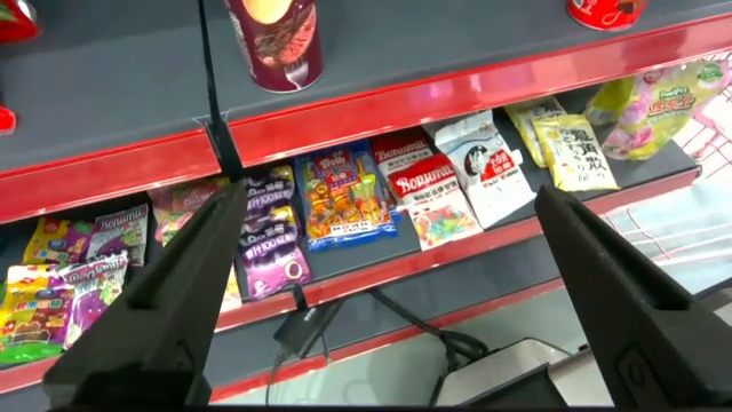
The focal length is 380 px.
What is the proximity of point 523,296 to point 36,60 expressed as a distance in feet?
3.917

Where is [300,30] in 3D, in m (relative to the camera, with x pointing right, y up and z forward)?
(-0.049, 0.139, 0.279)

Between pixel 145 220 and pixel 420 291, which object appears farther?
pixel 420 291

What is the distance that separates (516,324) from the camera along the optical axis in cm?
114.1

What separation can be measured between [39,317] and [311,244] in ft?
1.614

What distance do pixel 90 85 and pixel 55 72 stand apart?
0.044 m

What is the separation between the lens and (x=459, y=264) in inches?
44.31

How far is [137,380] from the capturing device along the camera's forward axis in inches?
2.54

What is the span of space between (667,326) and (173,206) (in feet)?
2.593

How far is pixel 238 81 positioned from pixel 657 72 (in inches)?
29.54

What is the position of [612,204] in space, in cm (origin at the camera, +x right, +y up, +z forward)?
(53.0, 2.2, 79.3)

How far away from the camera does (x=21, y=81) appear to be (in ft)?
1.096

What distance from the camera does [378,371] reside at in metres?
1.054

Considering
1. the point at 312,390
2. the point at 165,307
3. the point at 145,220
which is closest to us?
the point at 165,307

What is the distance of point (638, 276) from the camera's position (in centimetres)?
8.9

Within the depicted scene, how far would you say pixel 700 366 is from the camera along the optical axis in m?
0.068

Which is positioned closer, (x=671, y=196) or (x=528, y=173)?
(x=528, y=173)

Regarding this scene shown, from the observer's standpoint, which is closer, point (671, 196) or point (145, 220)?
point (145, 220)

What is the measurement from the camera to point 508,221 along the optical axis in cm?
73.0

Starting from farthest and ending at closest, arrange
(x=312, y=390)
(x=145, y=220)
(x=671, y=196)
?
1. (x=671, y=196)
2. (x=312, y=390)
3. (x=145, y=220)

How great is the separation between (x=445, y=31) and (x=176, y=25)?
26.9cm

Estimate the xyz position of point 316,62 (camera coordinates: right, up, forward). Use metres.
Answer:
(-0.042, 0.128, 0.313)

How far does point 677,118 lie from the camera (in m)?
0.732
